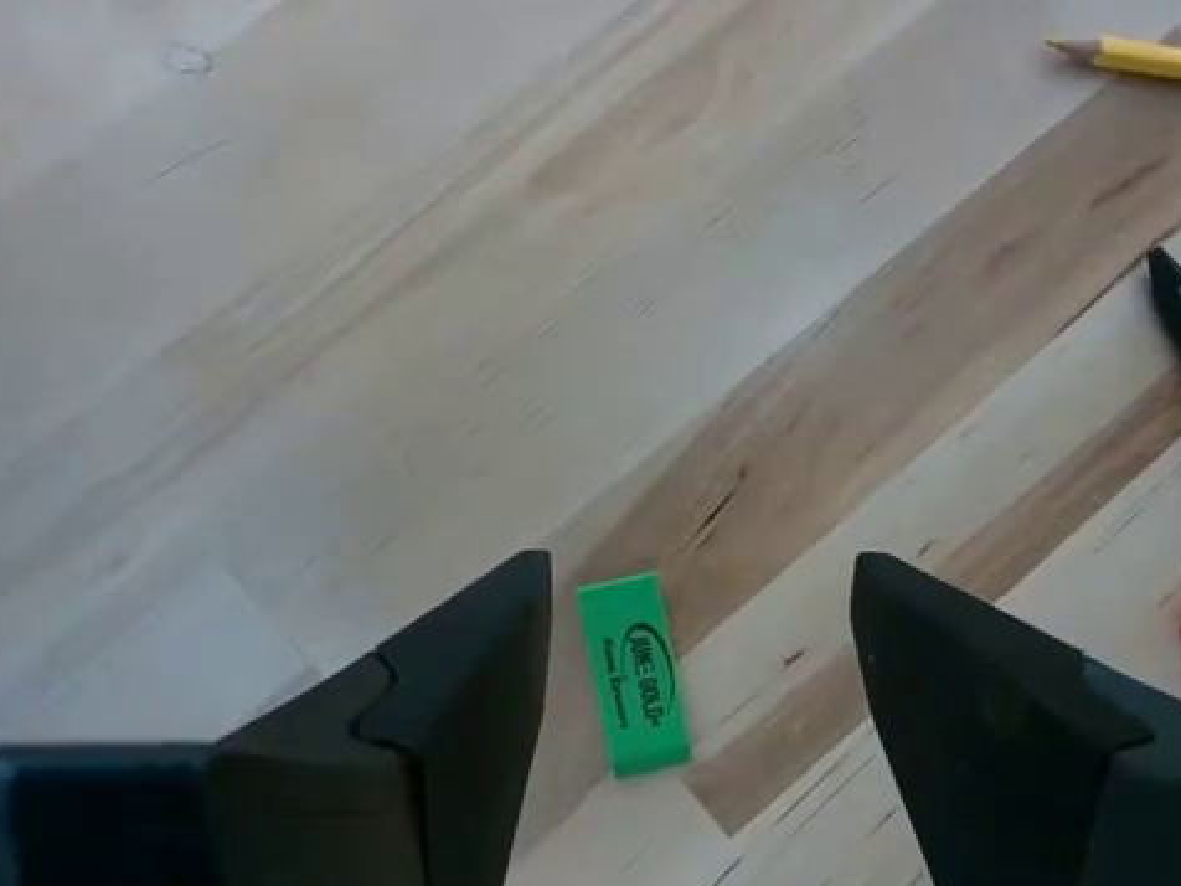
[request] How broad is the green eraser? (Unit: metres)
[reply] 0.020 meters
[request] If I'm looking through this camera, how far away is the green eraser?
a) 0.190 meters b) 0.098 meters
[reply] a) 0.190 meters
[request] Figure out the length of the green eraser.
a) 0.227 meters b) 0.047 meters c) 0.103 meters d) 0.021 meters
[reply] b) 0.047 meters
